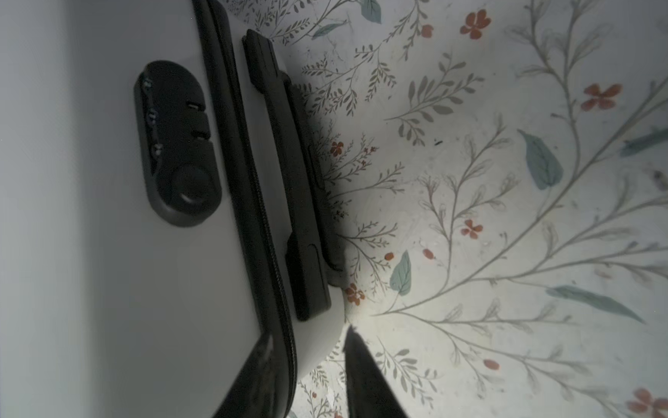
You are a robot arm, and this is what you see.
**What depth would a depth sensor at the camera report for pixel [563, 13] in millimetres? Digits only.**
149

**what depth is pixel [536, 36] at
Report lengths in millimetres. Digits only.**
156

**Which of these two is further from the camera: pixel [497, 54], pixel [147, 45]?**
pixel [497, 54]

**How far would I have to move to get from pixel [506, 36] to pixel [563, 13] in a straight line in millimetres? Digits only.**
25

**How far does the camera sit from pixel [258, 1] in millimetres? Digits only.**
311

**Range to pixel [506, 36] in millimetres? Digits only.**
164

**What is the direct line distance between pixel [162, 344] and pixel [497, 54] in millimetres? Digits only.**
234

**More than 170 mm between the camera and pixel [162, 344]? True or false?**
false

